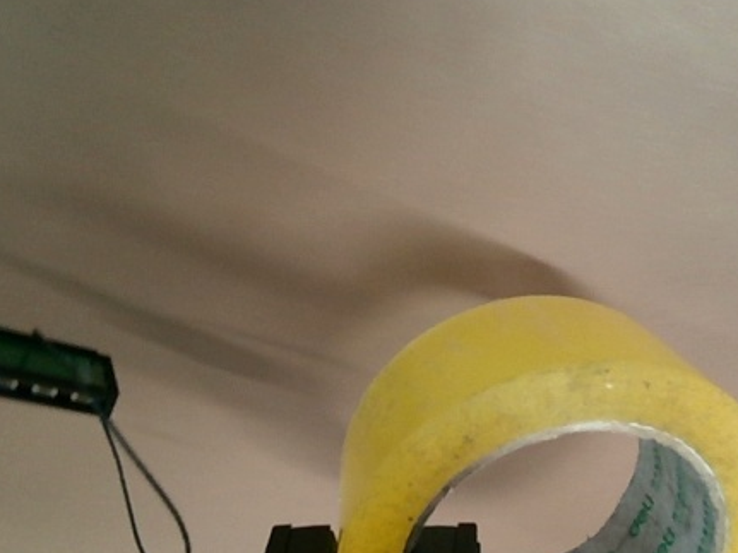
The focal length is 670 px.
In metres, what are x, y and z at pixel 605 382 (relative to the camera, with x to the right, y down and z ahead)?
(0.048, 0.022, 0.131)

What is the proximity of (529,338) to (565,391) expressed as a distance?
16mm

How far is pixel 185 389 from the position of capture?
9.72 inches

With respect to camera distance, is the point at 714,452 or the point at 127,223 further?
the point at 127,223

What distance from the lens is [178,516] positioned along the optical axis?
0.272 meters

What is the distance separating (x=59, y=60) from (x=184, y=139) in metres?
0.039

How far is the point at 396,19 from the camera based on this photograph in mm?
194

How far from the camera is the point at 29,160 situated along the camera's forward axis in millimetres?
214

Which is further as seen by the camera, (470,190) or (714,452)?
(470,190)

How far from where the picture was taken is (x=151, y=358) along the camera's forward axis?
0.792ft

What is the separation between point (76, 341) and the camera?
239mm

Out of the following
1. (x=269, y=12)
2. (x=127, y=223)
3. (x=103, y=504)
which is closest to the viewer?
(x=269, y=12)

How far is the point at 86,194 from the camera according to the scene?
217mm

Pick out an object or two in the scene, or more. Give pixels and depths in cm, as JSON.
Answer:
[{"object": "tape", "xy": [545, 384], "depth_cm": 13.1}]

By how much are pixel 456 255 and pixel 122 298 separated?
0.115m

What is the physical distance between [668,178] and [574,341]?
99 mm

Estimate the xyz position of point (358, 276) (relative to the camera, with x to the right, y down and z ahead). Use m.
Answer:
(-0.003, 0.000, 0.226)

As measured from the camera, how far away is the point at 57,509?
272 mm
